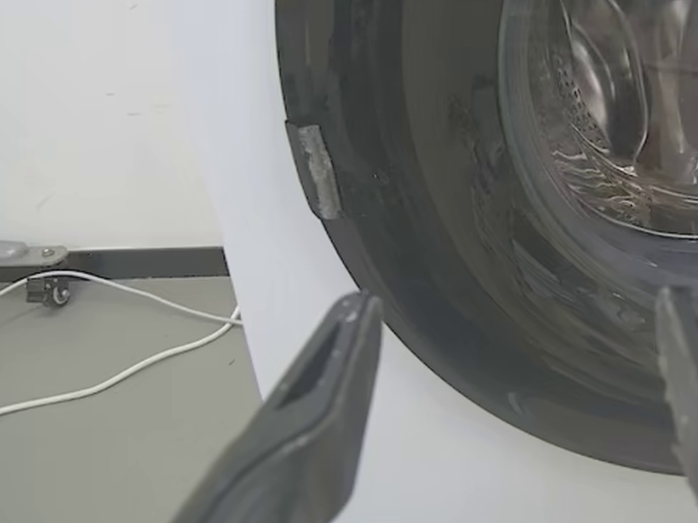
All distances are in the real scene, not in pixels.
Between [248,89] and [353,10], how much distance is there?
7.4 centimetres

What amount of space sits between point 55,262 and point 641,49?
107.5 cm

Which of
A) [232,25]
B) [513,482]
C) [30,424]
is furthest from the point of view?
[30,424]

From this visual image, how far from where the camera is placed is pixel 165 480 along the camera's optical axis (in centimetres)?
85.8

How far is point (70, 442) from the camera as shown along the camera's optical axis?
95.0 centimetres

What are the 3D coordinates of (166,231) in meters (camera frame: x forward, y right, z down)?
(1.216, -0.275, -0.049)

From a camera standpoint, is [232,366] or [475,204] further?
[232,366]

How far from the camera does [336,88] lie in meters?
0.338

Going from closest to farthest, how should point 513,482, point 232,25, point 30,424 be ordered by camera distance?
point 232,25 → point 513,482 → point 30,424

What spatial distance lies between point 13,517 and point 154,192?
50.1 centimetres

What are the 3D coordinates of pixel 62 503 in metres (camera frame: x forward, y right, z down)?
(0.858, -0.303, 0.264)

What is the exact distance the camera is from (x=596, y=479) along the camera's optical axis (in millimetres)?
481

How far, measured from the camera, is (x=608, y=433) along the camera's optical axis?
0.410 m

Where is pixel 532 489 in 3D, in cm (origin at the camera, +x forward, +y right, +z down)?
(49.6, 13.1, 16.6)

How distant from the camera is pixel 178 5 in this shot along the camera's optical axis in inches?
14.00

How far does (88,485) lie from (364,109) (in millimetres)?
689

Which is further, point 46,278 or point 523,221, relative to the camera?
point 46,278

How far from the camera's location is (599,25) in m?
0.355

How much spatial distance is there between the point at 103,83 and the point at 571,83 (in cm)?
85.0

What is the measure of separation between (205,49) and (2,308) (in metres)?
1.019

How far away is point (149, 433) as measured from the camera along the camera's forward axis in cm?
93.5

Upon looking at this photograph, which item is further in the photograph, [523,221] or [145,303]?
[145,303]

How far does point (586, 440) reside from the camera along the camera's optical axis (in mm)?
415
